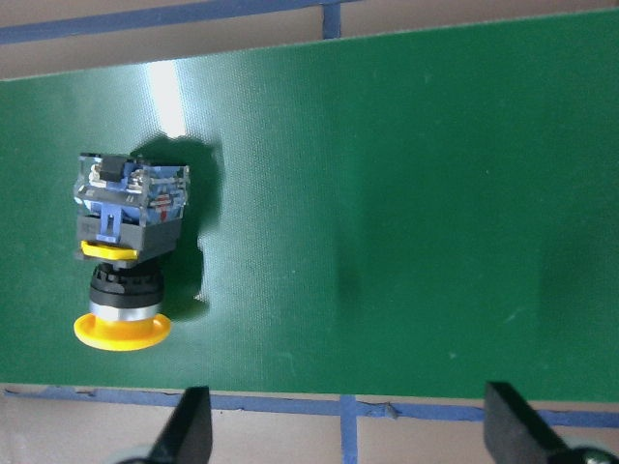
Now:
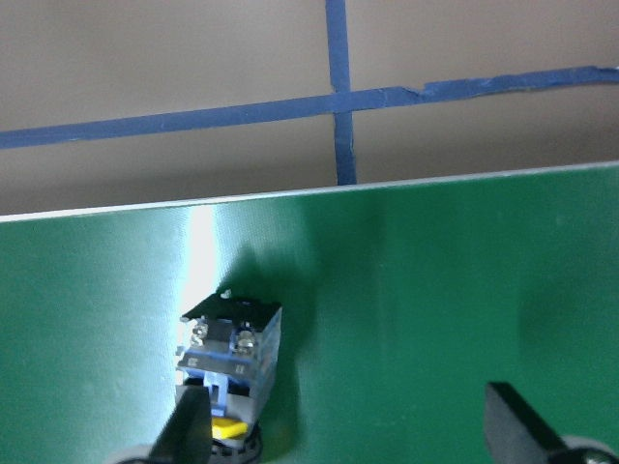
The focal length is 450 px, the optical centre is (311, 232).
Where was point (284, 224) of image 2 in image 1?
[265, 78]
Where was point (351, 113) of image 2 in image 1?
[339, 5]
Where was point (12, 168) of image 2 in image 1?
[16, 63]
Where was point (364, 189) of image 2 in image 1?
[340, 41]
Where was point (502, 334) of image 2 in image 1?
[465, 183]
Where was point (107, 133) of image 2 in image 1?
[107, 27]
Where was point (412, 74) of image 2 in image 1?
out of view
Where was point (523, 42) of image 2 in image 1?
out of view
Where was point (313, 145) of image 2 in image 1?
[302, 37]
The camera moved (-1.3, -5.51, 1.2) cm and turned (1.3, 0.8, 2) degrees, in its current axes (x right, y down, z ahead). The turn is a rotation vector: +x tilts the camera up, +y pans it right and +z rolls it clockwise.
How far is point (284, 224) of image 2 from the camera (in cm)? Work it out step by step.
Match in image 1: (265, 78)
Lens distortion: small
Corrected for the turn = (265, 78) rotated by (-1.3, -0.8, -2) degrees = (254, 91)
Parallax in y = 91 - 224 = -133 px
Pixels from centre = 91 - 232 = -141 px
Depth = (focal length * move down - pixels from centre * move ahead) / parallax = (450 * (-5.51) - (-141) * 1.2) / (-133) = (-2479.5 - (-169.2)) / (-133) = -2310.3 / (-133) = 17.4 cm
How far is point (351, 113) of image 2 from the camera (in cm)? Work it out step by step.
Match in image 1: (339, 5)
Lens distortion: small
Corrected for the turn = (339, 5) rotated by (-1.3, -0.8, -2) degrees = (325, 17)
Parallax in y = 17 - 113 = -96 px
Pixels from centre = 17 - 232 = -215 px
Depth = (focal length * move down - pixels from centre * move ahead) / parallax = (450 * (-5.51) - (-215) * 1.2) / (-96) = (-2479.5 - (-258)) / (-96) = -2221.5 / (-96) = 23.1 cm
